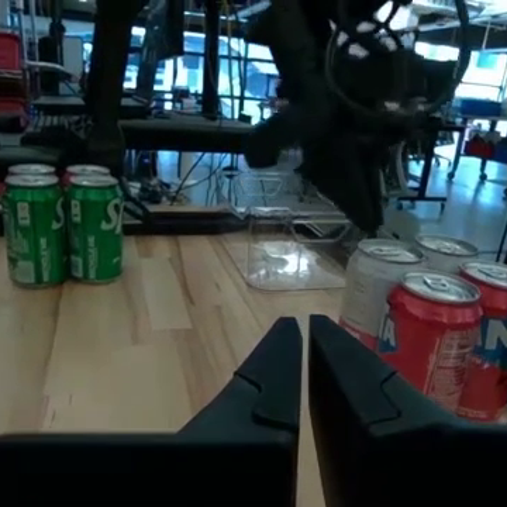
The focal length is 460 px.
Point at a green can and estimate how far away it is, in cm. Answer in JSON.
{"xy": [95, 196], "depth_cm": 51.3}
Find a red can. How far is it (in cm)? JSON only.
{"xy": [430, 331], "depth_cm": 30.6}
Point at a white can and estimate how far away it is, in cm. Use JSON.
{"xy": [448, 251], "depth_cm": 39.7}
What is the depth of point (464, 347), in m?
0.308
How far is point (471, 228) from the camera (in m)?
3.965
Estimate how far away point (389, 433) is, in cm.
5.7
